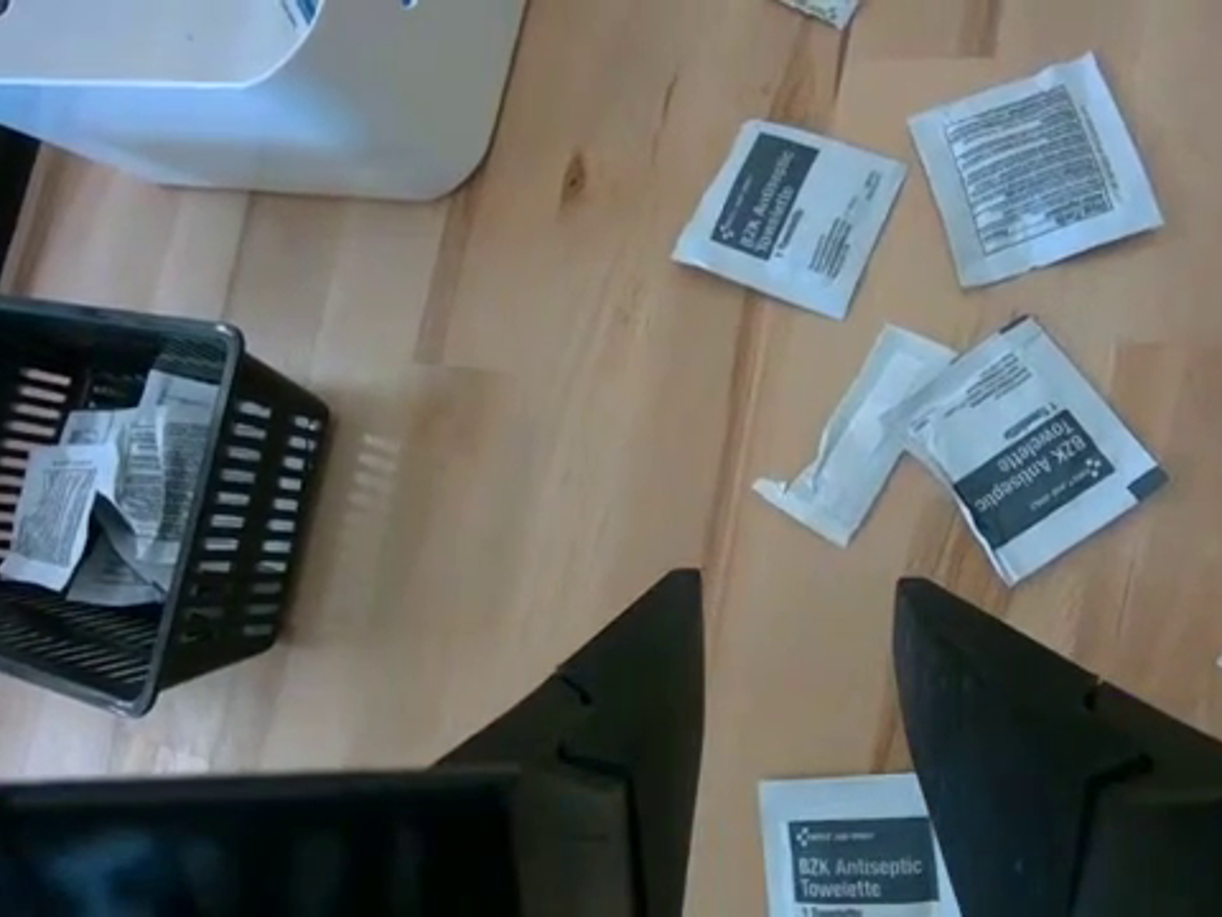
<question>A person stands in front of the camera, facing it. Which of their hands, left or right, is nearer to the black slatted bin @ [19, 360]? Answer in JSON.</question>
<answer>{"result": "right"}</answer>
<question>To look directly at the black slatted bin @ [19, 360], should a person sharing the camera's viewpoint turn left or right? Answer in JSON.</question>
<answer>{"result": "left"}</answer>
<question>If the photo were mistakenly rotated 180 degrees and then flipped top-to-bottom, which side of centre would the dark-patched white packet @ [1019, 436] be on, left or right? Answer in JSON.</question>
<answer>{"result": "left"}</answer>
